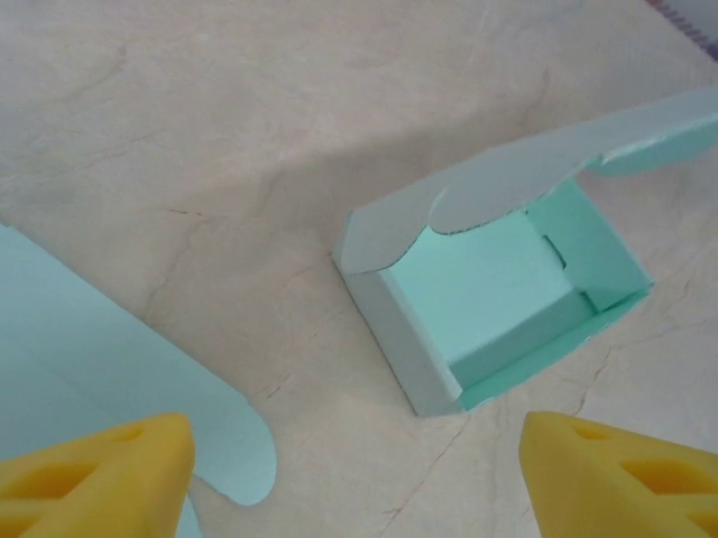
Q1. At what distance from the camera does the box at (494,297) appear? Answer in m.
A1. Estimated at 0.271 meters.

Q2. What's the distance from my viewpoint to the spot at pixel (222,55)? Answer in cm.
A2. Close to 31.4 centimeters.

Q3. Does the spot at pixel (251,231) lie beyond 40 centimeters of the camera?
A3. No

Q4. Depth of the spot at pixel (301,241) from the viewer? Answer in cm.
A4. Depth: 25.8 centimeters.

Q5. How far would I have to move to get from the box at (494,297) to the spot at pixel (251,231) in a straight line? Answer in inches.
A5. I'd say 5.9 inches.

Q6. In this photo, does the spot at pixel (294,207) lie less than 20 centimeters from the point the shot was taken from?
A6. No

